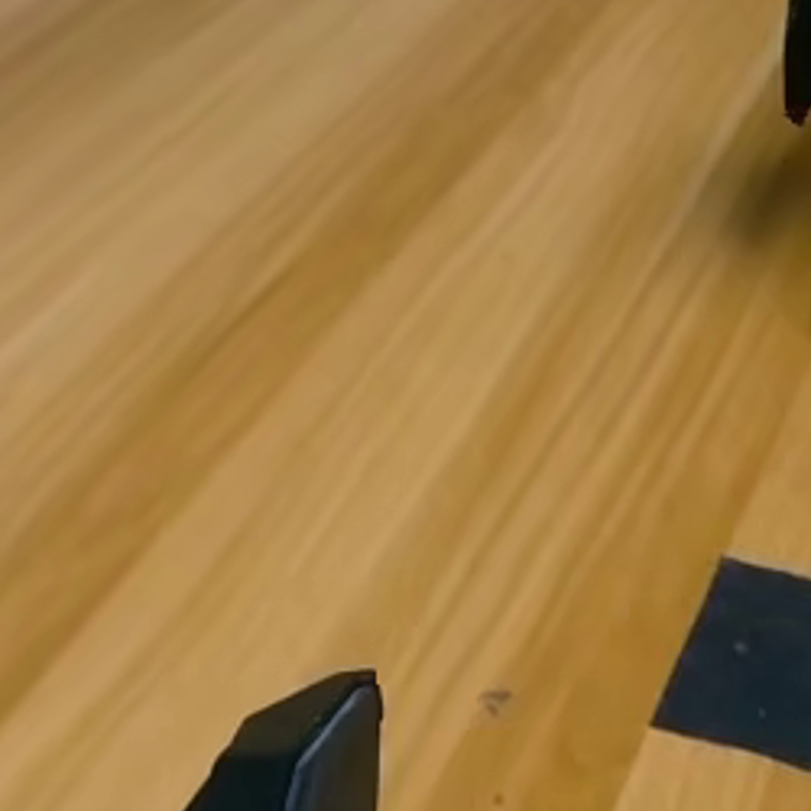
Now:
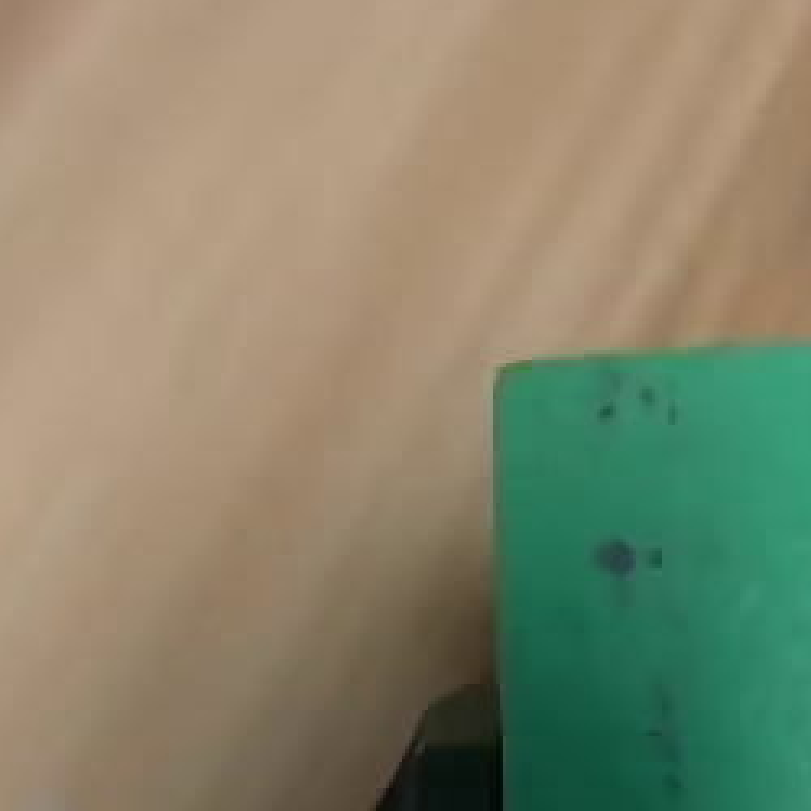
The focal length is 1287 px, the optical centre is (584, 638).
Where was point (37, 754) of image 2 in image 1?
out of view
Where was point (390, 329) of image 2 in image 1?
out of view
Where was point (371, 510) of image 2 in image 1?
out of view
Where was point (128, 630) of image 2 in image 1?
out of view
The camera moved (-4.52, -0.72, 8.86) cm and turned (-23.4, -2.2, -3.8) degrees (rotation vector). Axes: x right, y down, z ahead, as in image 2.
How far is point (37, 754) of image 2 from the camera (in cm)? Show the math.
In image 1: out of view, so can't triangulate
Estimated depth: about 15.4 cm
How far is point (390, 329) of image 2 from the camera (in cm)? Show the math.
In image 1: out of view, so can't triangulate
Estimated depth: about 17.0 cm
